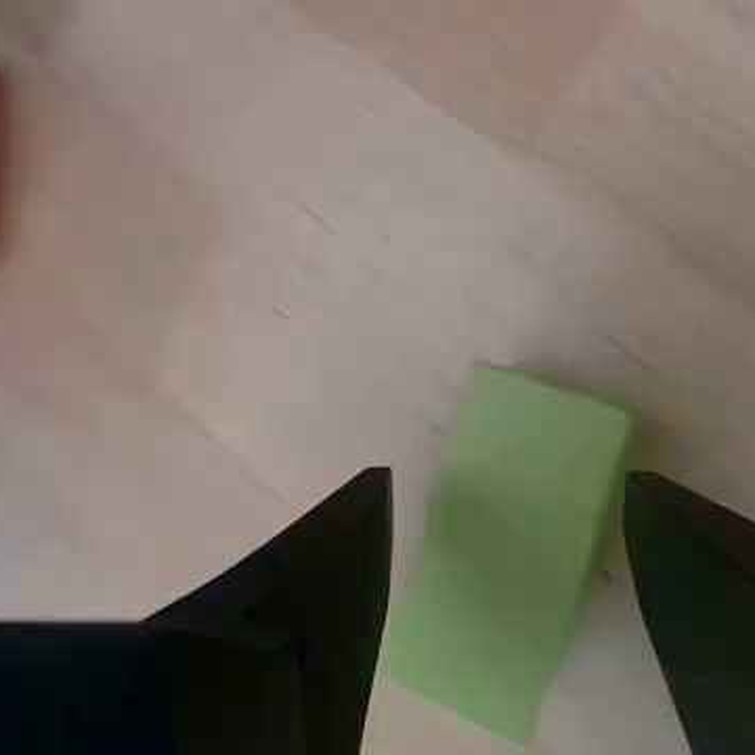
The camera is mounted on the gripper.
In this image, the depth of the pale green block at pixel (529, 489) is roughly 11 centimetres.
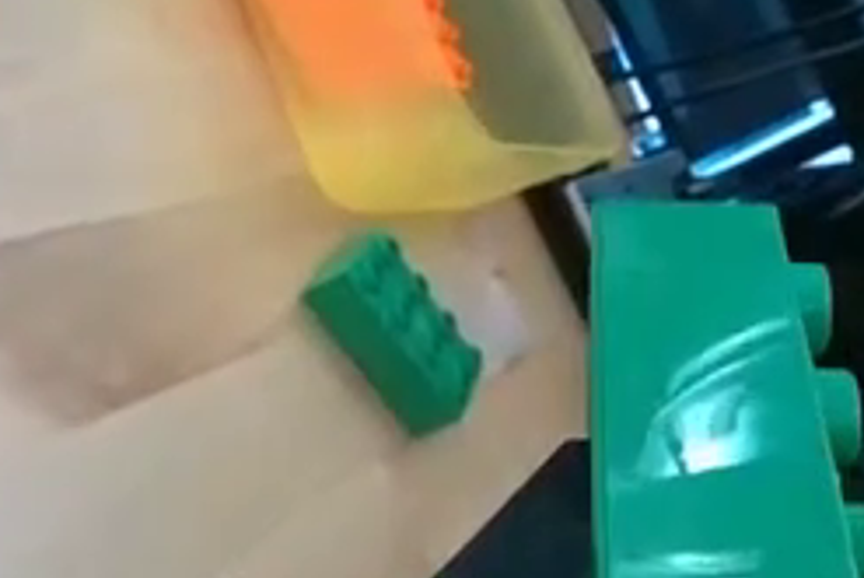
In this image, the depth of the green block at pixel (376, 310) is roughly 36 centimetres.
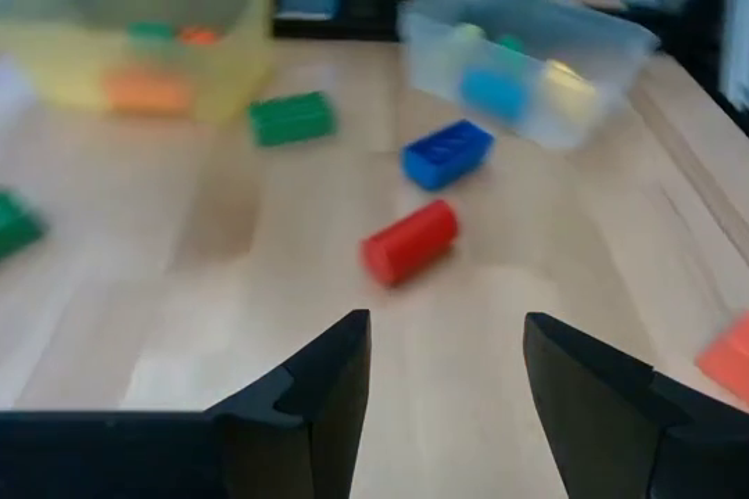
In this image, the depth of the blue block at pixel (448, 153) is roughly 32 centimetres.
